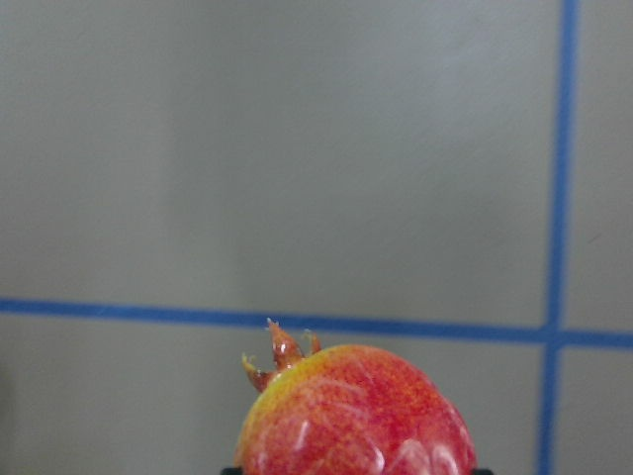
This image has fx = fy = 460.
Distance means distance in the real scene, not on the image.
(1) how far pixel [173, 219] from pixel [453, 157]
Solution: Pixel [173, 219] and pixel [453, 157] sit about 18.5 centimeters from each other.
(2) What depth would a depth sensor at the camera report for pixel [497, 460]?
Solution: Pixel [497, 460] has a depth from the camera of 27.0 centimeters.
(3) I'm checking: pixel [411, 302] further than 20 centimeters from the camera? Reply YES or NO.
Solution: YES
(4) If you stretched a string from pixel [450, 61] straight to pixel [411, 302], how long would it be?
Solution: Measured point to point, pixel [450, 61] and pixel [411, 302] are 15.2 centimeters apart.
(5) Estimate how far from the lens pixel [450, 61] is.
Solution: From the lens, pixel [450, 61] is about 28.6 centimeters away.
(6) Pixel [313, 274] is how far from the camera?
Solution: From the look of it, pixel [313, 274] is 29.1 centimeters from the camera.
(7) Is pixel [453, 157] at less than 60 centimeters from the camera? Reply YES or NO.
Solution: YES
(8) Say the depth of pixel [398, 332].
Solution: From the look of it, pixel [398, 332] is 28.1 centimeters from the camera.
